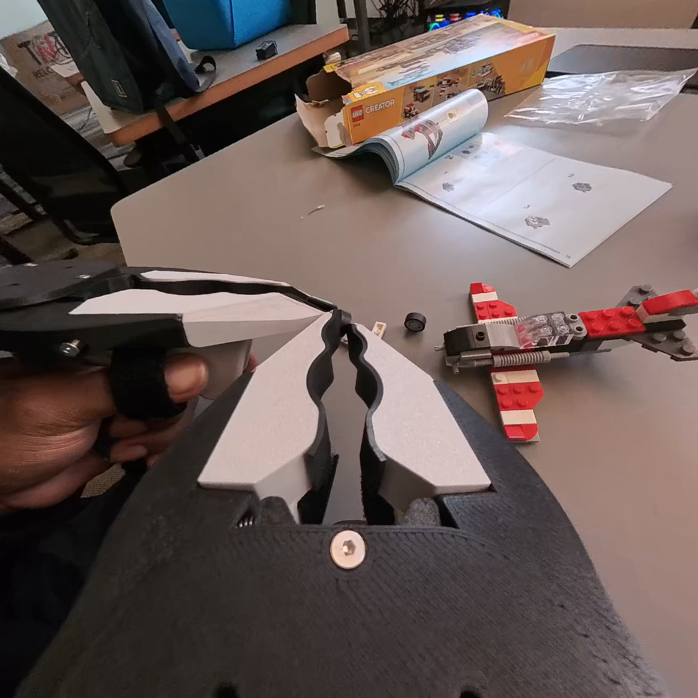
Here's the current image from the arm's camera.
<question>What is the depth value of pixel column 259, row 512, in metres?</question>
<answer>approximately 0.061 m</answer>
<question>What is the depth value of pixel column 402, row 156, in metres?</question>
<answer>approximately 0.295 m</answer>
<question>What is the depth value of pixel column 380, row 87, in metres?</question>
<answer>approximately 0.365 m</answer>
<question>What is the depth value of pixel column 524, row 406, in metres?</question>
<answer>approximately 0.160 m</answer>
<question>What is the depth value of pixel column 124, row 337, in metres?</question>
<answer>approximately 0.111 m</answer>
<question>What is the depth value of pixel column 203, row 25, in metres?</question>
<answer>approximately 1.039 m</answer>
